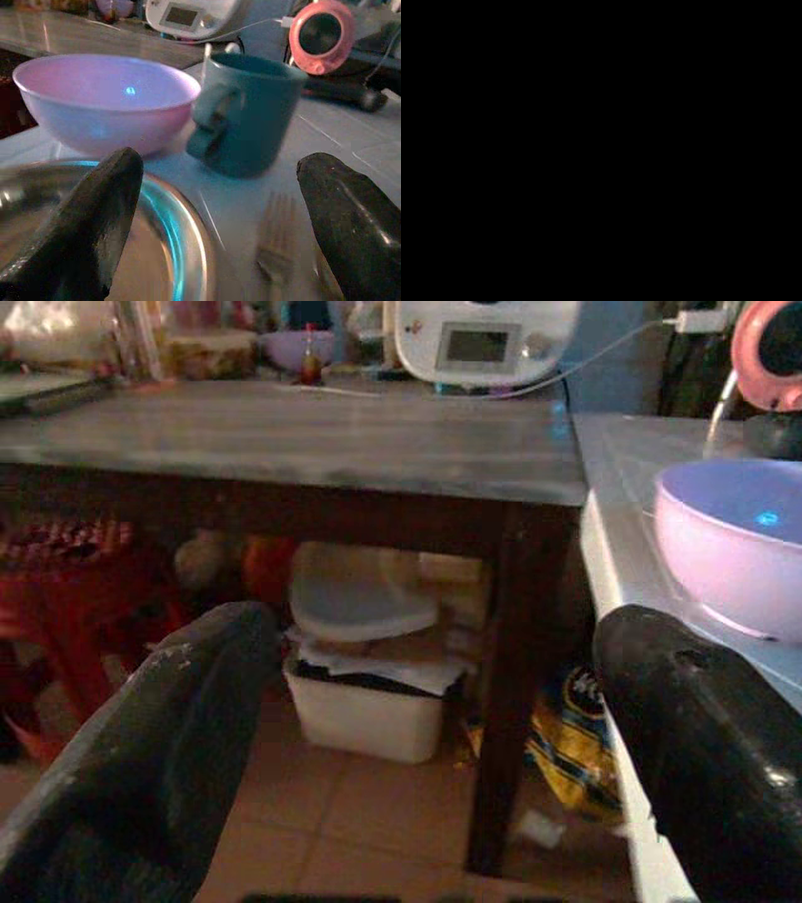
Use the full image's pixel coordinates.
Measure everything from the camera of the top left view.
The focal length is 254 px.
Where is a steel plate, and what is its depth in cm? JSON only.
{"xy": [147, 251], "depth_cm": 13.9}
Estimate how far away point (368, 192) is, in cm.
6.7
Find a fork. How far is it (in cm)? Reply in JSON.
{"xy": [275, 241], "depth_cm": 16.2}
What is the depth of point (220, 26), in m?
0.688
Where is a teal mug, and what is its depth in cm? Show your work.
Position in the image: (247, 110)
Endpoints: (194, 105), (287, 127)
Size in the image = √((287 - 194)² + (127 - 105)²) = 96 px
True size ≈ 7.2 cm
Distance = focal length × true size / size in the image = 254 × 7.2 / 96 = 19.1 cm
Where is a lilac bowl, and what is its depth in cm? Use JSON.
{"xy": [103, 101], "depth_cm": 24.1}
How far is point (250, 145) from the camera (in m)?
0.188
